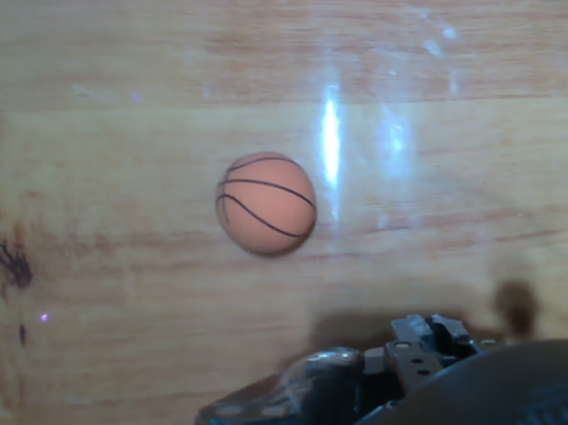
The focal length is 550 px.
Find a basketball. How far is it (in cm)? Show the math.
Position in the image: (265, 194)
Endpoints: (266, 153), (266, 253)
Size in pixels = 253 - 153 = 100 px
Real size ≈ 5.9 cm
Distance from the camera = focal length × real size / size in pixels = 550 × 5.9 / 100 = 32.5 cm
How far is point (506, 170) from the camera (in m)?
0.363
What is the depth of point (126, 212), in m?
0.365
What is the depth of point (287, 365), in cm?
36.0
